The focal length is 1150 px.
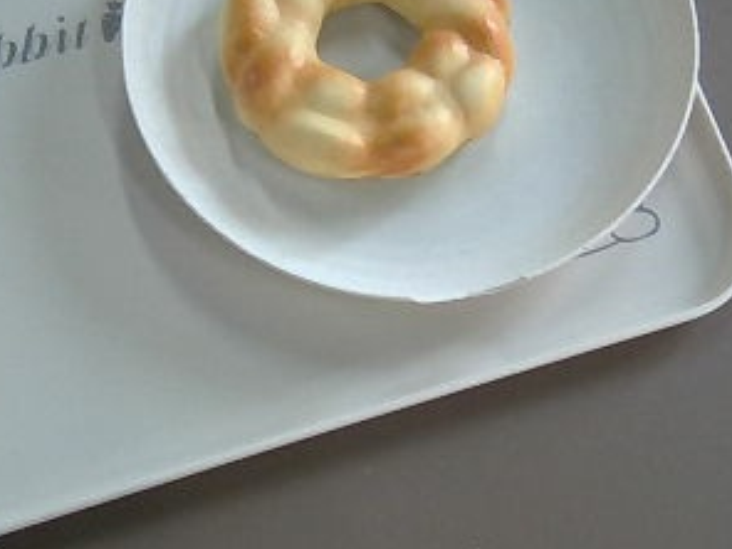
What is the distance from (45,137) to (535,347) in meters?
0.189

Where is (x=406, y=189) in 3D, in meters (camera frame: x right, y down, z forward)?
(0.015, -0.030, 0.408)

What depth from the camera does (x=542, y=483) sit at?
37.6cm

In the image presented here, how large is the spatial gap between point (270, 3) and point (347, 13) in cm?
3.6

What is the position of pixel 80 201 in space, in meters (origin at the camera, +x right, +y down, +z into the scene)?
(-0.099, -0.025, 0.411)

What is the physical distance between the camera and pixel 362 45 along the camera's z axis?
42.7cm

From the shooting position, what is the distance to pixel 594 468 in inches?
14.85

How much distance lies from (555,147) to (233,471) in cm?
16.0

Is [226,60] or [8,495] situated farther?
[226,60]

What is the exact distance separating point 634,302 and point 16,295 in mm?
212

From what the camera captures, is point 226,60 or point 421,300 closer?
point 421,300

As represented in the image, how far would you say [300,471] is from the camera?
14.90 inches

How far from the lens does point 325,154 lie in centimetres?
39.0

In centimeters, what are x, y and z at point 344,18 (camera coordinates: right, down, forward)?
(-0.7, -9.4, 43.0)

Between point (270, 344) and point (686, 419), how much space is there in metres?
0.143

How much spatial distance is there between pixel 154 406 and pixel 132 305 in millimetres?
37

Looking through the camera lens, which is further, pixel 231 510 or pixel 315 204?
pixel 315 204

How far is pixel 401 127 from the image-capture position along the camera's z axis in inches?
15.31

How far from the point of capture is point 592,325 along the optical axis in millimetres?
393

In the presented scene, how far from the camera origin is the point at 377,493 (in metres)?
0.375

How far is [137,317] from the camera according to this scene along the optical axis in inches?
15.58
